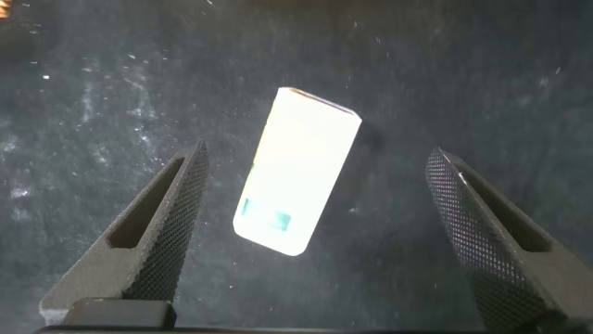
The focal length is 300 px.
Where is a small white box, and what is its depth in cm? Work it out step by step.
Pixel: (311, 126)
Edge pixels: (264, 245), (322, 100)
Span in the image = sqrt((322 - 264)^2 + (245 - 100)^2) = 156 px
Physical span ≈ 8.0 cm
Distance from the camera = focal length * physical span / span in the image = 300 * 8.0 / 156 = 15.4 cm
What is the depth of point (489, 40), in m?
0.159
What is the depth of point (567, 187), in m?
0.172
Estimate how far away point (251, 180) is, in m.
0.152
